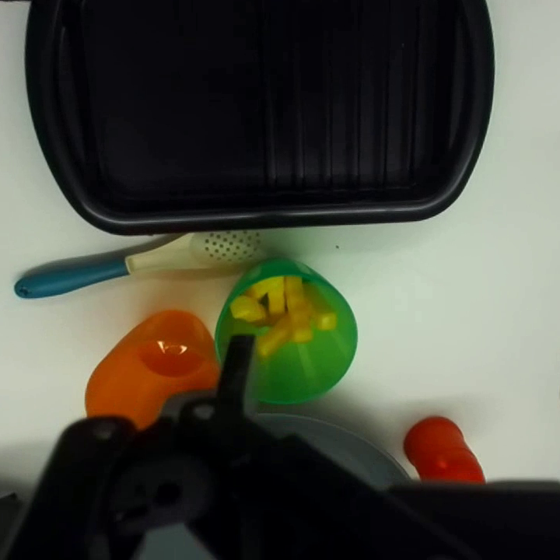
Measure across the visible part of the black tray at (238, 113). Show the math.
Real size ≈ 26.1 cm
Opposite edges: (33, 117), (488, 117)
Apparent size = 488 - 33 = 455 px
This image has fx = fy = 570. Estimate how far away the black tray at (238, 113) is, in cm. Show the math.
Distance = focal length * real size / apparent size = 570 * 26.1 / 455 = 32.7 cm
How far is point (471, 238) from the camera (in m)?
0.384
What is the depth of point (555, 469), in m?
0.455
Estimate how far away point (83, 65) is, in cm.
32.3
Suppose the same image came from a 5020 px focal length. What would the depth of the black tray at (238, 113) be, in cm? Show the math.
Distance = focal length * real size / apparent size = 5020 * 26.1 / 455 = 288.0 cm
